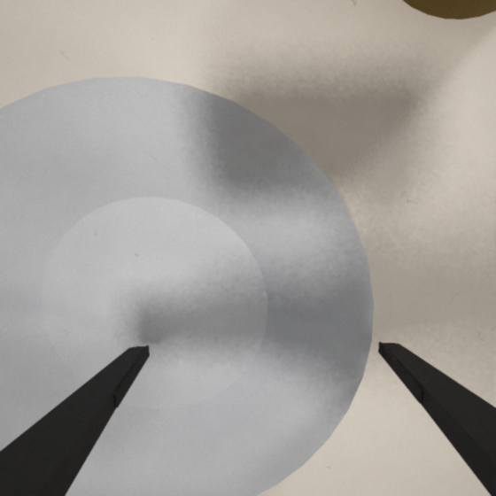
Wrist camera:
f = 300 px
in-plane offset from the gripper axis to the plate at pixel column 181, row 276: Left by 0.030 metres; up by 0.024 metres
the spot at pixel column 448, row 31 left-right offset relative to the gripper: Right by 0.062 metres
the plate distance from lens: 0.111 metres
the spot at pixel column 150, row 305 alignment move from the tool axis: Left by 0.042 metres; up by 0.013 metres
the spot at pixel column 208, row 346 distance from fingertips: 0.023 metres
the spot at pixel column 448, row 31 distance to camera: 0.101 metres
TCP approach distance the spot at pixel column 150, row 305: 0.008 metres
